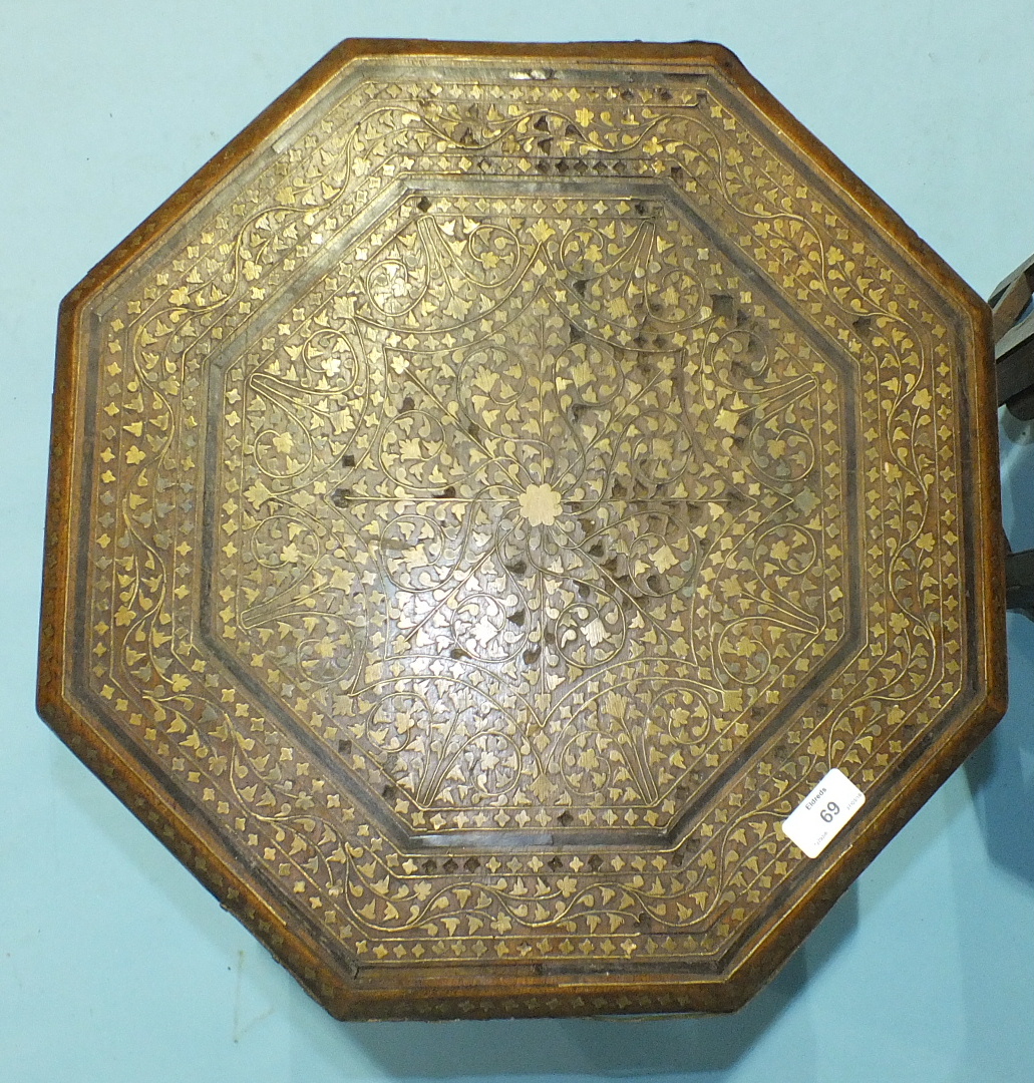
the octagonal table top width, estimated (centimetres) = 44.0
